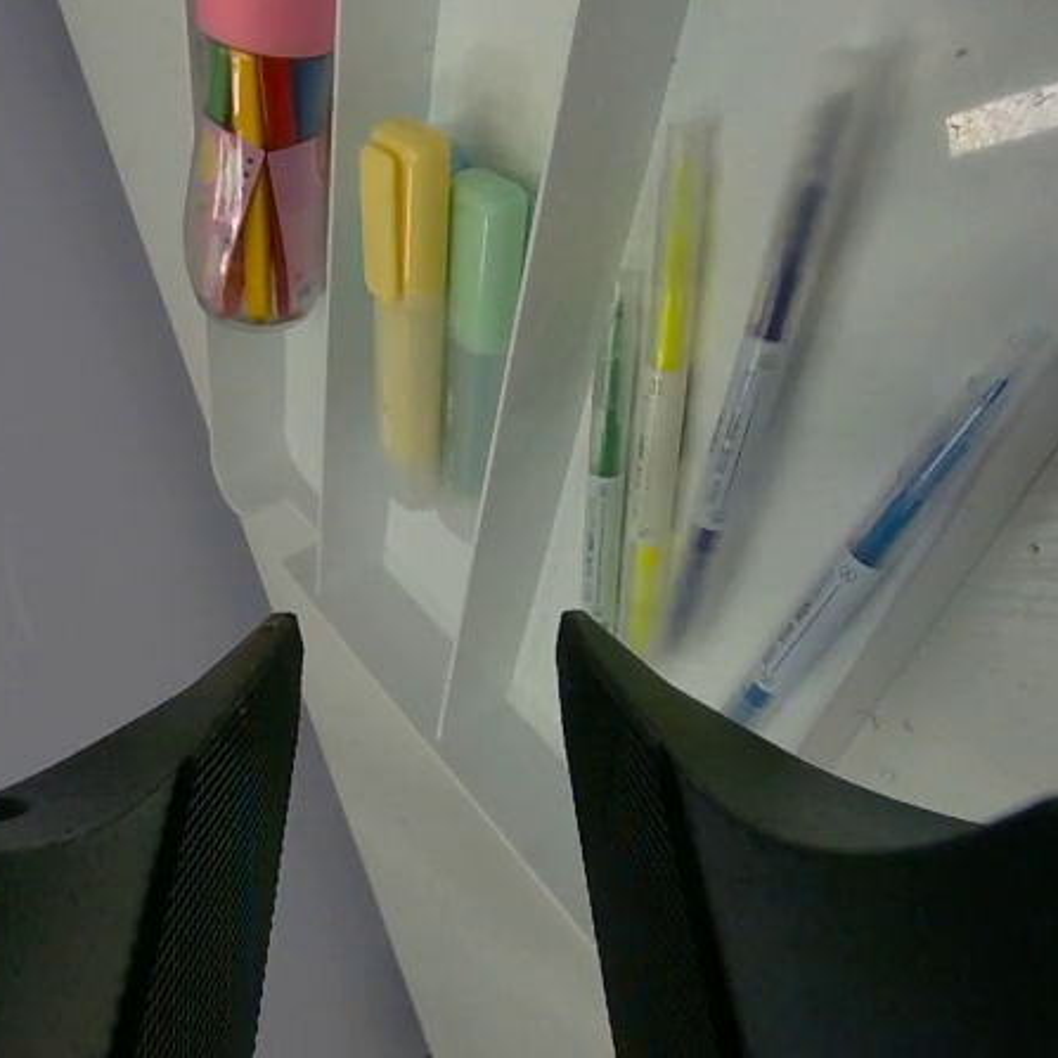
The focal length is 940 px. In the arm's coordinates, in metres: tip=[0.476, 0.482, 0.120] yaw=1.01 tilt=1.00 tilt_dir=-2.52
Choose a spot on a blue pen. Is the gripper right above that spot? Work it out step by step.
Blue pen: pixel (756, 384)
Where the gripper would land: (813, 452)
Offset right in the image ≈ -0.017 m
Offset up in the image ≈ 0.010 m
Image right, in the arm's axes = (cos(yaw), sin(yaw)) = (cos(1.01), sin(1.01)) = (0.532, 0.847)
Image up, in the arm's axes = (-sin(yaw), cos(yaw)) = (-0.847, 0.532)
Move = offset right × image right + offset up × image up = -0.017 × (0.532, 0.847) + 0.010 × (-0.847, 0.532) = (-0.018, -0.009) m
Goal = tip + move = (0.476, 0.482) + (-0.018, -0.009) = (0.458, 0.473) m
Distance to move = √((-0.018)² + (-0.009)²) = 0.02012 m
Lined up (within 0.02 m)? 0.02012 ≥ 0.02, so no
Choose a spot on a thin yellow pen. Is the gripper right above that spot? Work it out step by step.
Thin yellow pen: pixel (244, 65)
Where the gripper would land: (813, 452)
Offset right in the image ≈ -0.169 m
Offset up in the image ≈ 0.063 m
Image right, in the arm's axes = (cos(yaw), sin(yaw)) = (cos(1.01), sin(1.01)) = (0.532, 0.847)
Image up, in the arm's axes = (-sin(yaw), cos(yaw)) = (-0.847, 0.532)
Move = offset right × image right + offset up × image up = -0.169 × (0.532, 0.847) + 0.063 × (-0.847, 0.532) = (-0.143, -0.110) m
Goal = tip + move = (0.476, 0.482) + (-0.143, -0.110) = (0.333, 0.372) m
Distance to move = √((-0.143)² + (-0.110)²) = 0.180 m
Lined up (within 0.02 m)? 0.180 ≥ 0.02, so no
